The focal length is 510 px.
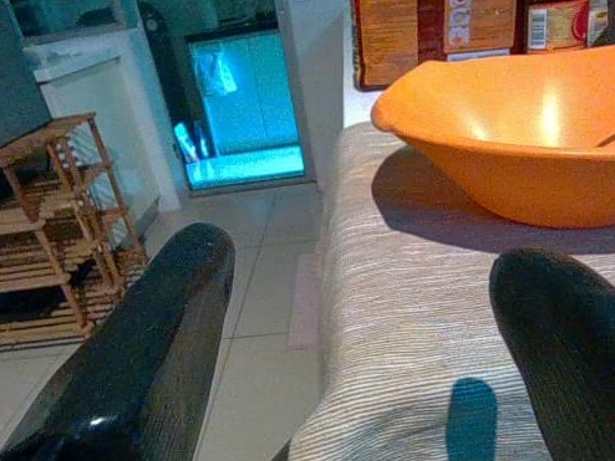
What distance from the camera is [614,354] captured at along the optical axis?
0.066 metres

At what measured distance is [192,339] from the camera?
0.077 meters

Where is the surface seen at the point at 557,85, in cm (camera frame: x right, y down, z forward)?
(15.5, -9.0, 30.6)

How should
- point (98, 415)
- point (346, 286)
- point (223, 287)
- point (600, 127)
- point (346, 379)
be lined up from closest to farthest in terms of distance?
point (98, 415) < point (223, 287) < point (346, 379) < point (346, 286) < point (600, 127)

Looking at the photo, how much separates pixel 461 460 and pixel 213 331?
0.421 ft

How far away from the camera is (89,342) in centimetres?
6.9

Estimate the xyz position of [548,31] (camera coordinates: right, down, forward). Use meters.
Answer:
(0.231, -0.191, 0.473)

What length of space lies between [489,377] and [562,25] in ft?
1.402

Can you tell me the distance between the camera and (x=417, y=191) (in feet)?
0.977

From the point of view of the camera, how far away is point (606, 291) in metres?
0.077

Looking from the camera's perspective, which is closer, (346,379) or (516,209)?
(346,379)

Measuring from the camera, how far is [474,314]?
0.619 feet

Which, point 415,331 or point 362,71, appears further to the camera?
point 362,71

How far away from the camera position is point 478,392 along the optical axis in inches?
6.46

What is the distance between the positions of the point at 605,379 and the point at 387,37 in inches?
20.88

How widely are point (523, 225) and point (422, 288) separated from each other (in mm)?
70

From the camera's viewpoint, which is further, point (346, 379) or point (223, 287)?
point (346, 379)

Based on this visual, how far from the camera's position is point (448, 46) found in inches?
21.07

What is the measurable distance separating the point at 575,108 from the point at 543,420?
0.265 meters

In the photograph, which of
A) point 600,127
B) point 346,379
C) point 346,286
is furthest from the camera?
point 600,127

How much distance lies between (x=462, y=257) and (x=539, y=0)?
36.8 centimetres

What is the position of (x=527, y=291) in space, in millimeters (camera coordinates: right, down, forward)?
(39, 11, 89)

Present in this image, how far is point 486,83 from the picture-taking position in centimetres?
31.7
